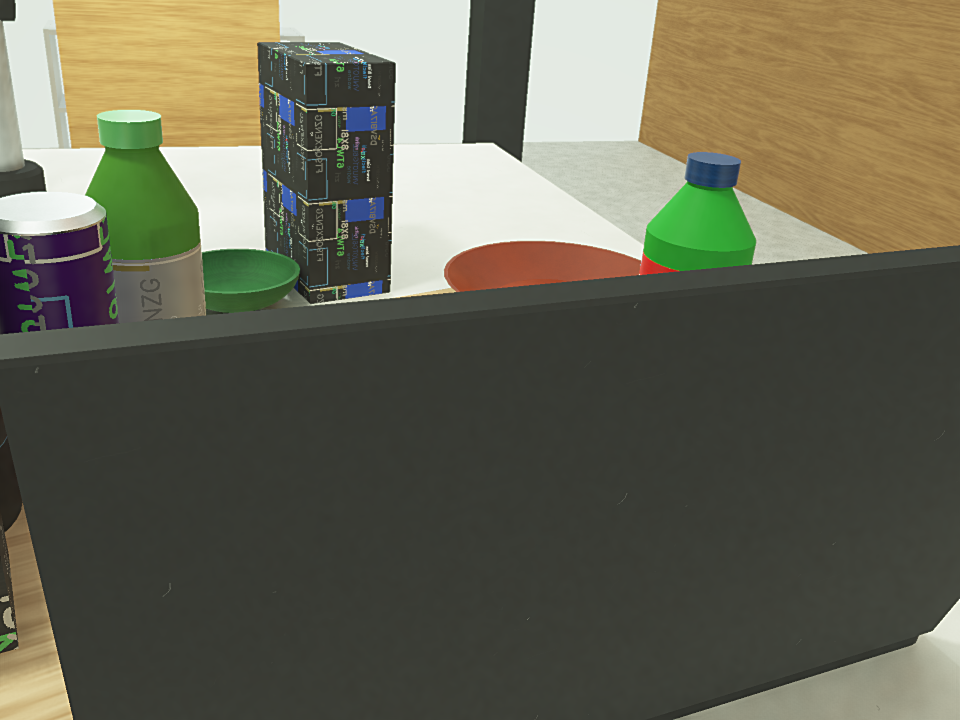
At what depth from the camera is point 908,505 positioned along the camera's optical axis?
0.287 metres

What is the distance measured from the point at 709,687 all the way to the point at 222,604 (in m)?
0.204

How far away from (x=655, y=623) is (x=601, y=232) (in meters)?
0.629

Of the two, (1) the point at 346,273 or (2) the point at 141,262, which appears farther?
(1) the point at 346,273

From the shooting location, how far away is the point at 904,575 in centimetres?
32.6

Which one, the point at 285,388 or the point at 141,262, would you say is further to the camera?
the point at 141,262

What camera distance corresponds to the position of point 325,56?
626mm

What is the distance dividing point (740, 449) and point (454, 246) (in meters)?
0.596

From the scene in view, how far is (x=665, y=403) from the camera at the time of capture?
0.669ft

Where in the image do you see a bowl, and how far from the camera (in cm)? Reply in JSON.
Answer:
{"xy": [246, 277], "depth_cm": 68.7}

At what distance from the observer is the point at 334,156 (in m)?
0.629

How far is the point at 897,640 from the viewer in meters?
0.370

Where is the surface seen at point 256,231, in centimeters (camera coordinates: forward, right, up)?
(80.6, -19.7, 11.3)

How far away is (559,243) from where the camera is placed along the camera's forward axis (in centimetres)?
75.7

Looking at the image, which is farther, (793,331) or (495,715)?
(495,715)

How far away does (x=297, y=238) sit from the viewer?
665 millimetres

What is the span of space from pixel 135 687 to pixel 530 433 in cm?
10.4

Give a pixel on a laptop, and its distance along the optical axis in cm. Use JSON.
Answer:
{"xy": [497, 494], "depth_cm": 20.3}

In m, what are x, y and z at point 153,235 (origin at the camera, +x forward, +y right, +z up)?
(0.456, -0.163, 0.062)
